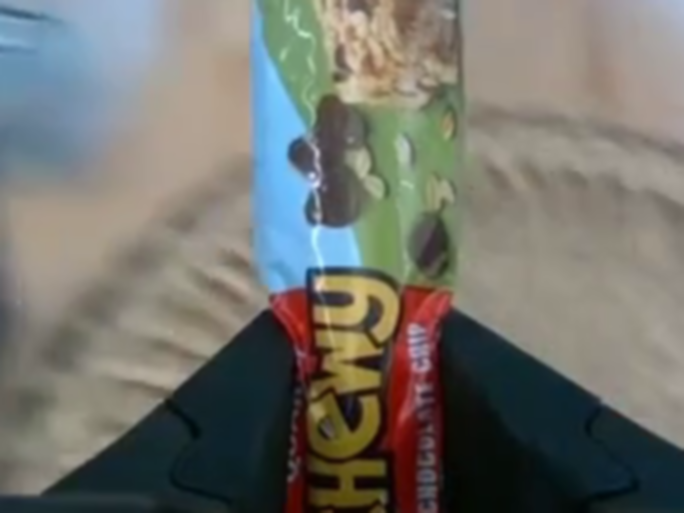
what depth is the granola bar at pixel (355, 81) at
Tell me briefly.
It's roughly 9.2 centimetres from the lens.
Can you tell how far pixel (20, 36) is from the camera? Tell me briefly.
35.1 centimetres.
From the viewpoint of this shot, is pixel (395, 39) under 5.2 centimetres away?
nope
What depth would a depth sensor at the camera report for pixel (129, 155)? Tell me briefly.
Approximately 32.0 centimetres.
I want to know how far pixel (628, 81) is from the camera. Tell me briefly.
Roughly 37.6 centimetres.
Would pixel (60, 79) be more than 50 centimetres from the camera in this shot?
nope
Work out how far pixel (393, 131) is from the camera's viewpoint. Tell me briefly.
About 9.3 centimetres.
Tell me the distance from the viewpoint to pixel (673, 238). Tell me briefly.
That's 31.6 centimetres.
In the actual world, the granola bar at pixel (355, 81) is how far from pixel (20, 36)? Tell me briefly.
Approximately 31.4 centimetres.
